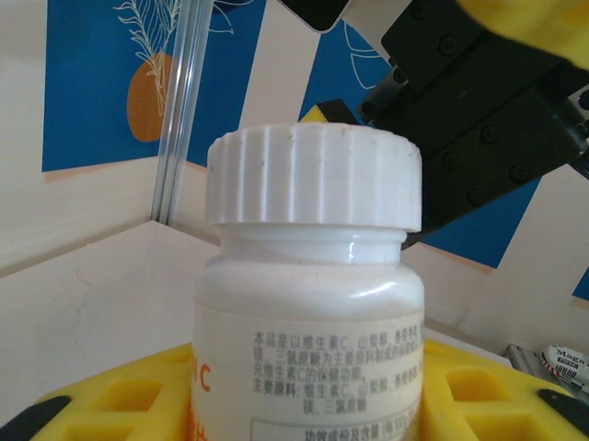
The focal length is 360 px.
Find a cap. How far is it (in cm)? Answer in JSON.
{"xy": [344, 175], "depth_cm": 5.2}
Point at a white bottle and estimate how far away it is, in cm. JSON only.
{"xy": [309, 317], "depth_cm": 4.9}
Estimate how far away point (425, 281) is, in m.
0.66
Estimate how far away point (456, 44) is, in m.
0.11
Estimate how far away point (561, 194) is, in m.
0.57
